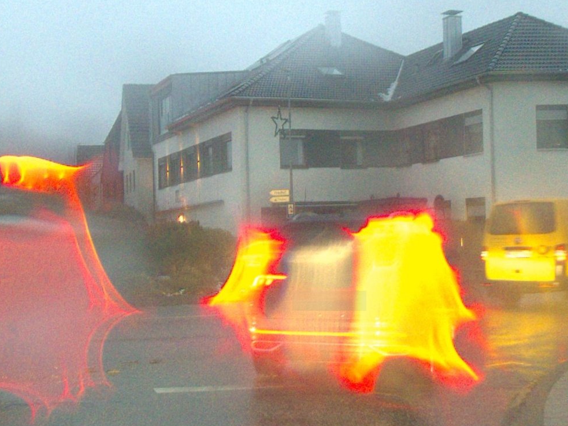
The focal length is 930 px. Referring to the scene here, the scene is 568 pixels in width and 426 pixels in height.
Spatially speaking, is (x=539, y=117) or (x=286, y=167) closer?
(x=539, y=117)

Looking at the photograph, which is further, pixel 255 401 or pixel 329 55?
pixel 329 55

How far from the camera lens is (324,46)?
50342 mm

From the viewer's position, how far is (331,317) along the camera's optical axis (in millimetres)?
8578

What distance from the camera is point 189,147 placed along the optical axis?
4948 centimetres

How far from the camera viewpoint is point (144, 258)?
62.9 ft

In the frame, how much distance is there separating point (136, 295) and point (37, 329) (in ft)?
12.4

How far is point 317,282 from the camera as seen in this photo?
341 inches

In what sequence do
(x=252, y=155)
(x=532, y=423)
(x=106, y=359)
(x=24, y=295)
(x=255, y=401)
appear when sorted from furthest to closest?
1. (x=252, y=155)
2. (x=24, y=295)
3. (x=106, y=359)
4. (x=255, y=401)
5. (x=532, y=423)

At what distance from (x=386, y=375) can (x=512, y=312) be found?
9334mm

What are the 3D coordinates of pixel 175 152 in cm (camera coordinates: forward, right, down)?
(5174, -602, -323)

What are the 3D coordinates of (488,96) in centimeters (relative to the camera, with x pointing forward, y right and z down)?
(3826, 818, -447)

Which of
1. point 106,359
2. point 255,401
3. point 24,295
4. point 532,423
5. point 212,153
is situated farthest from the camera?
point 212,153

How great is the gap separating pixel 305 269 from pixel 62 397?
2474mm

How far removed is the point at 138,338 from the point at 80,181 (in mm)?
55949

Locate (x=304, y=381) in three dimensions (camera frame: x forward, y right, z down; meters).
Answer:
(8.65, 0.18, 1.48)

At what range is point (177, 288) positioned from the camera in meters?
18.3

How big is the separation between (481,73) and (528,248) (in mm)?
21291

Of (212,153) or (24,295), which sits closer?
(24,295)

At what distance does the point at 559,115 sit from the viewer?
3823 centimetres

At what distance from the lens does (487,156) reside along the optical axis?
3832cm

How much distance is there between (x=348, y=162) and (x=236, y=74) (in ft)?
28.0

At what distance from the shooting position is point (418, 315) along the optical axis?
337 inches
